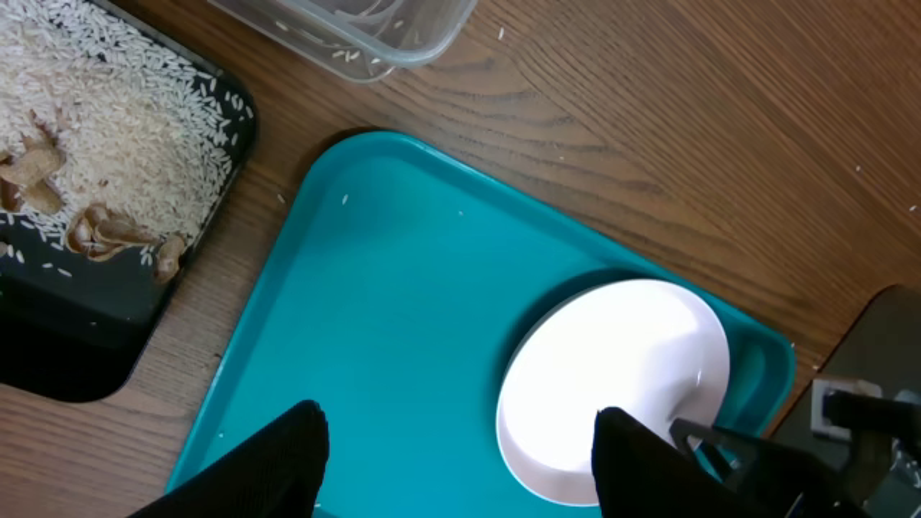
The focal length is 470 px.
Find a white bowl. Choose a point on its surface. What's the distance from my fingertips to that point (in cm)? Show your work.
Where the fingertips would meet: pixel (457, 425), depth ~ 9.5 cm
White bowl: pixel (625, 350), depth ~ 34.6 cm
Ahead = object depth - fingertip depth = 34.6 - 9.5 = 25.1 cm
Right of the fingertips ~ 12.2 cm
Down from the fingertips ~ 3.3 cm
Straight-line distance = sqrt(ahead**2 + right**2 + down**2) = sqrt(25.1**2 + 12.2**2 + 3.3**2) = 28.1 cm
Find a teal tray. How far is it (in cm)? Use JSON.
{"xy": [423, 264], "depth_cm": 29.3}
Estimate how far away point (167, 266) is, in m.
0.260
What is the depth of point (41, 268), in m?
0.247
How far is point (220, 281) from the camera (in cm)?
27.2
